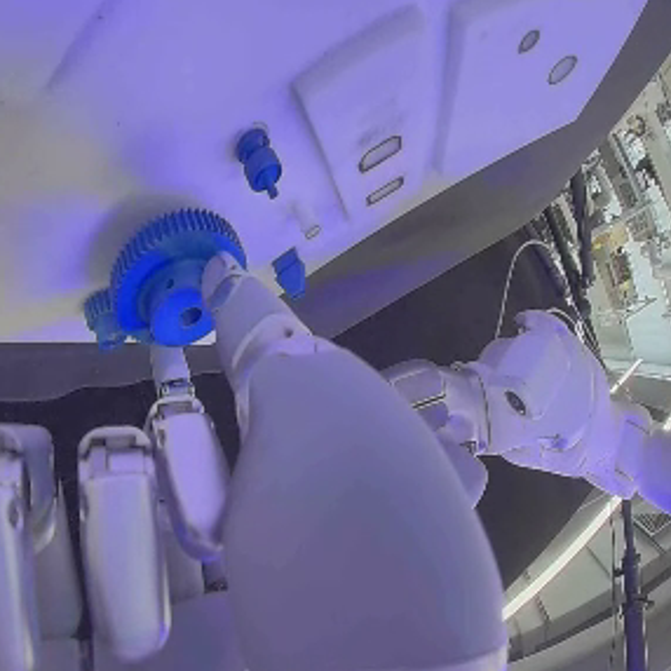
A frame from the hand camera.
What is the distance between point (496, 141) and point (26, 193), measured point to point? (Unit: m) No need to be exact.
My estimate is 0.26 metres.
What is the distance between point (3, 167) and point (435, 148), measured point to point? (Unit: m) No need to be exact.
My estimate is 0.21 metres.
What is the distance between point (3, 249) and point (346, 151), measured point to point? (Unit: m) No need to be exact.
My estimate is 0.14 metres.
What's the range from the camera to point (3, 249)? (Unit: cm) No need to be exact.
7 centimetres from the camera.
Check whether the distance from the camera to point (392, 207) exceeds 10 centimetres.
Yes
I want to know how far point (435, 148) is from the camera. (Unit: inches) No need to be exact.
7 inches or so.
